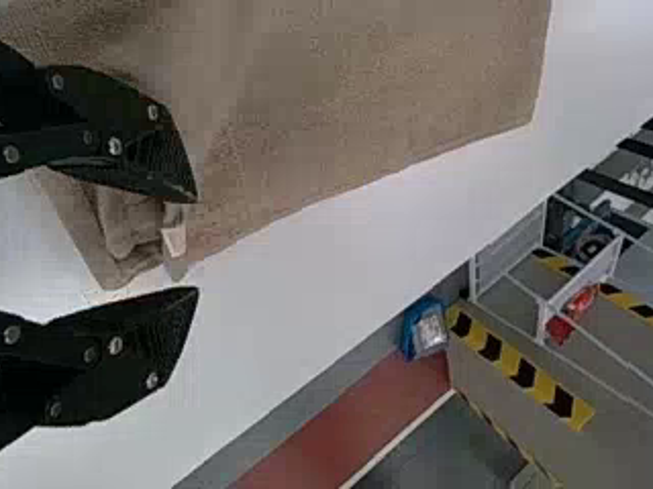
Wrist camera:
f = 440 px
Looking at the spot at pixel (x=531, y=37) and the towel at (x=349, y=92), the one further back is the spot at pixel (x=531, y=37).
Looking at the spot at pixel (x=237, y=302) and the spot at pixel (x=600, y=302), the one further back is the spot at pixel (x=600, y=302).
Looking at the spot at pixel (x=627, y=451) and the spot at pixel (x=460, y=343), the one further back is the spot at pixel (x=460, y=343).
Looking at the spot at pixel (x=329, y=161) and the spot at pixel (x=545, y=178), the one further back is the spot at pixel (x=545, y=178).
